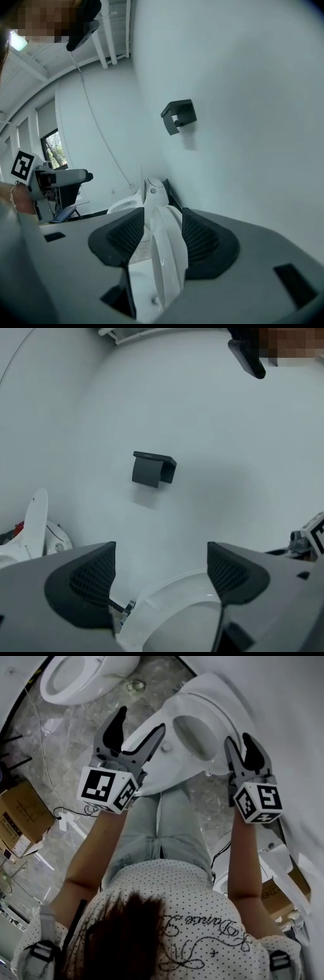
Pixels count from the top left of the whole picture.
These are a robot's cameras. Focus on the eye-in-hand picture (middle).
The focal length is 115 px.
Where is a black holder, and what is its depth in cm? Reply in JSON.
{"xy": [154, 469], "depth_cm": 44.4}
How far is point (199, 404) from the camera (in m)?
0.493
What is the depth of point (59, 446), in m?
0.864
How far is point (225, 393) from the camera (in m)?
0.450
